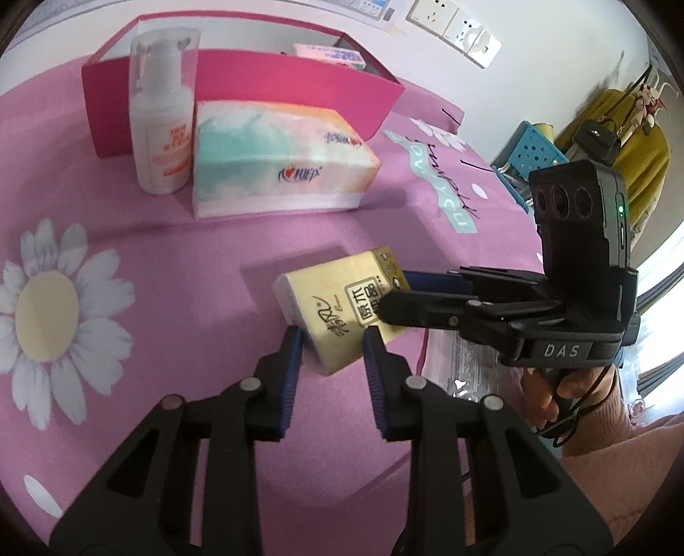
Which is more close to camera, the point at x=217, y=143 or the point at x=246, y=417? The point at x=246, y=417
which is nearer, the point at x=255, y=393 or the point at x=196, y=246 The point at x=255, y=393
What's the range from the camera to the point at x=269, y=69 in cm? 15.3 cm
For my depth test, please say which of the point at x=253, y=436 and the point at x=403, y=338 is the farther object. The point at x=403, y=338
